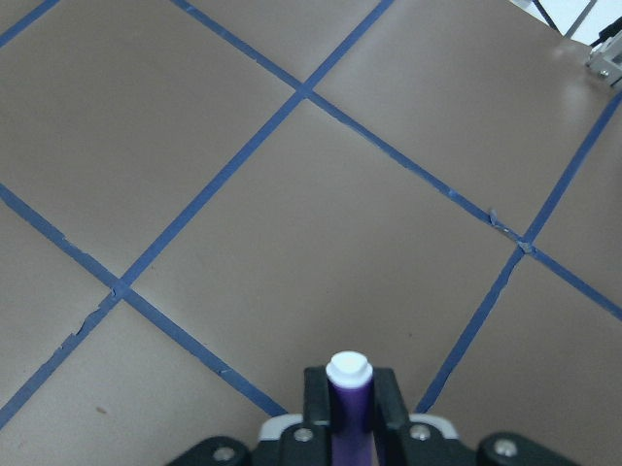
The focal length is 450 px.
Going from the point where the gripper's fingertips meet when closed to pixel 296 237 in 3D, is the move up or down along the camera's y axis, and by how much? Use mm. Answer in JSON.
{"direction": "up", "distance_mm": 55}

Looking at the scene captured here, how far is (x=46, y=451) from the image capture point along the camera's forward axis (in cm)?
31.4

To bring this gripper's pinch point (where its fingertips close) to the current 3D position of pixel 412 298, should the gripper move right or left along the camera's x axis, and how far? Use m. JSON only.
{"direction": "right", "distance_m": 0.070}

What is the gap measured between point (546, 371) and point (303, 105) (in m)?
0.31

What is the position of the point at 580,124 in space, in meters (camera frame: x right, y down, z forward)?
(0.264, -0.109, 0.445)

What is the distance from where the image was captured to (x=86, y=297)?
0.35m

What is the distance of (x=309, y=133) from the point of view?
0.41 meters

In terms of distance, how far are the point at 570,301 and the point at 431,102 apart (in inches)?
8.65

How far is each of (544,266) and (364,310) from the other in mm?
167

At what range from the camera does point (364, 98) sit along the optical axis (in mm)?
428

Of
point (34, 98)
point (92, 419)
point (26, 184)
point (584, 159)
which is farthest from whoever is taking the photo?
point (584, 159)

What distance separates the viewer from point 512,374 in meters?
0.36

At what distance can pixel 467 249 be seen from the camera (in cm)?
39.4

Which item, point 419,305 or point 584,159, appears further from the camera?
point 584,159

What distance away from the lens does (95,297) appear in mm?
348

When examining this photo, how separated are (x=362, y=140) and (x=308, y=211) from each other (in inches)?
3.43

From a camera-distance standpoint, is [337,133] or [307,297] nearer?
[307,297]

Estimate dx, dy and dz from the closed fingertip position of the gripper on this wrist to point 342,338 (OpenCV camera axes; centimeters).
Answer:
(1.1, 2.5, 19.9)

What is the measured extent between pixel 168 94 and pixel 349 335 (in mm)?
266

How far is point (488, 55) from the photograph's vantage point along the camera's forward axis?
0.46 m

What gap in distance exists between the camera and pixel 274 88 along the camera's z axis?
421mm

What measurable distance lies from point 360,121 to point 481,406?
0.27 meters

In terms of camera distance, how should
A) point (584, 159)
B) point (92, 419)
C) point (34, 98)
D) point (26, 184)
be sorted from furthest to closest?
point (584, 159) > point (34, 98) > point (26, 184) > point (92, 419)

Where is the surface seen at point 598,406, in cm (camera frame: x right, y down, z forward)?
(23.1, 14.0, 36.5)

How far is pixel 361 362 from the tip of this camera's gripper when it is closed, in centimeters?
2.3

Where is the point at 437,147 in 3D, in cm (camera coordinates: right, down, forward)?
(11.6, -8.2, 42.0)

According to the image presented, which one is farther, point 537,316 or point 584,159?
point 584,159
